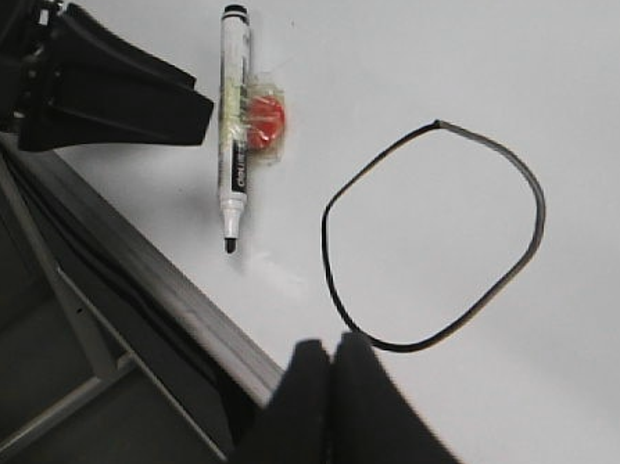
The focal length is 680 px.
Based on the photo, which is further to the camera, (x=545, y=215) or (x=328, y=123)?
(x=328, y=123)

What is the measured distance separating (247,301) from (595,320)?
16.9 centimetres

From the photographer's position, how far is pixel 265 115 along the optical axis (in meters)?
0.356

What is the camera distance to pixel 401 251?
321 millimetres

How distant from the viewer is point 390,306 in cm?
31.8

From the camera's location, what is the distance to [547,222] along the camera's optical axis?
290 mm

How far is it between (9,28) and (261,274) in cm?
16.7

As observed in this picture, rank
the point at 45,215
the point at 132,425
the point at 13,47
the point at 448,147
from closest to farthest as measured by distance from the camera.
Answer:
the point at 13,47
the point at 448,147
the point at 45,215
the point at 132,425

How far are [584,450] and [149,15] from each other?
351 millimetres

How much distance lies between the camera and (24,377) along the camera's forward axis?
1299 millimetres

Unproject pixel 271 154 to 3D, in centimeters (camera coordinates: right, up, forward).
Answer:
(-2.1, 4.2, 36.7)

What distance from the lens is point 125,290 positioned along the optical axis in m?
0.417

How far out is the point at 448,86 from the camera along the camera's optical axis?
325 millimetres

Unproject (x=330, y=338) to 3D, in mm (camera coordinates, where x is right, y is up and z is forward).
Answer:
(10, -51, 330)

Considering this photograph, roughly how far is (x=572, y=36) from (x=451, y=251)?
111 mm

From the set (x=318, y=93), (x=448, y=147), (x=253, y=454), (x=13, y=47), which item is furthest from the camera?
(x=318, y=93)

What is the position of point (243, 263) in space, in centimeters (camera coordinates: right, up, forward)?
(-3.5, -1.7, 36.2)

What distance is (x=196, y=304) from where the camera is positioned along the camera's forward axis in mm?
367

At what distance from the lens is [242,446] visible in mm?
81

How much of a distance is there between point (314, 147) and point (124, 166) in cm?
13.2

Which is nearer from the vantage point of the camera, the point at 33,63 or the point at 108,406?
the point at 33,63

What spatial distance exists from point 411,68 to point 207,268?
0.151 meters

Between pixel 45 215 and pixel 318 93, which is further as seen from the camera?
pixel 45 215
